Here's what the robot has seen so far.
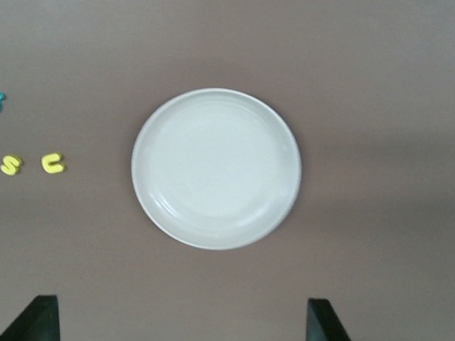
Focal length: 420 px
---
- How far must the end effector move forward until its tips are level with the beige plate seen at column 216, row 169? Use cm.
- 35.8 cm
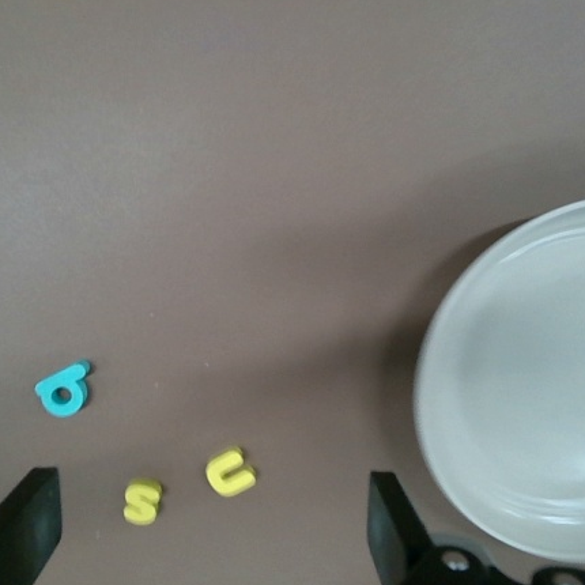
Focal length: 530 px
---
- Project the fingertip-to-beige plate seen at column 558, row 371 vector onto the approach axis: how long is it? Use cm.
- 12.0 cm
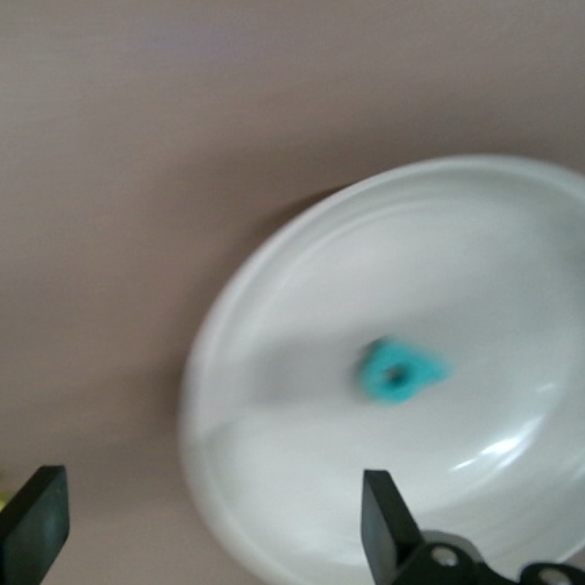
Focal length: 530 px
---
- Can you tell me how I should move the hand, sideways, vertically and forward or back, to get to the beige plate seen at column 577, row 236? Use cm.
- 13.5 cm to the right; 7.6 cm up; 4.4 cm forward
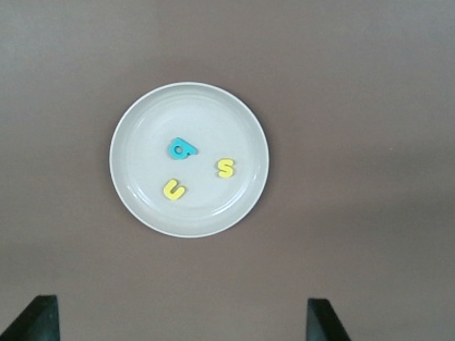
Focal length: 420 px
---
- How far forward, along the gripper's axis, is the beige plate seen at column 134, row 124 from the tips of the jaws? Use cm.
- 37.7 cm
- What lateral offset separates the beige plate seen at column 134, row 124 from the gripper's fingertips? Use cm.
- 8.6 cm to the left
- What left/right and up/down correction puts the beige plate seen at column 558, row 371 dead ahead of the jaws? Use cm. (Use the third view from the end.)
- 17.8 cm to the right; 0.2 cm up
